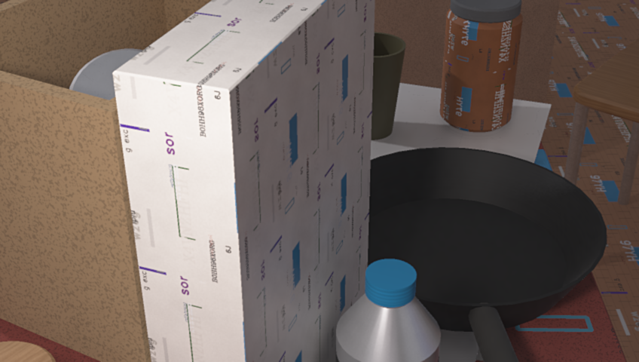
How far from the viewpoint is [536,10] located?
219.4cm

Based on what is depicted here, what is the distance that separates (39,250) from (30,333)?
0.306ft

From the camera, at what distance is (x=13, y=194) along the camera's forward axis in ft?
2.072

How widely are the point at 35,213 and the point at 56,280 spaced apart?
5.7cm

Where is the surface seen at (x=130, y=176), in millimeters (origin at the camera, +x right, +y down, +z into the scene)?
(-85, -2, 405)

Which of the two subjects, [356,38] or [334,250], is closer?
[356,38]

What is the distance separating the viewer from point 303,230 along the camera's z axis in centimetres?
48.5

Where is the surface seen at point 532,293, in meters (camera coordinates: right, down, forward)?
(0.174, 0.092, 0.736)

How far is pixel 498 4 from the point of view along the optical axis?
92.0 centimetres

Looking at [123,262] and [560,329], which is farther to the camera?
[560,329]

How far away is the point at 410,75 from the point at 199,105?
1955mm

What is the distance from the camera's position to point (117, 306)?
0.632 m

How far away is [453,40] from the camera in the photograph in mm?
942

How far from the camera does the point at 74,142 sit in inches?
22.55

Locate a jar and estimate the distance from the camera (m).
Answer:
(480, 63), 0.935 m

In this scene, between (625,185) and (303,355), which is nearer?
(303,355)

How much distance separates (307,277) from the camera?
1.662ft

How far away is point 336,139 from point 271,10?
0.099 meters
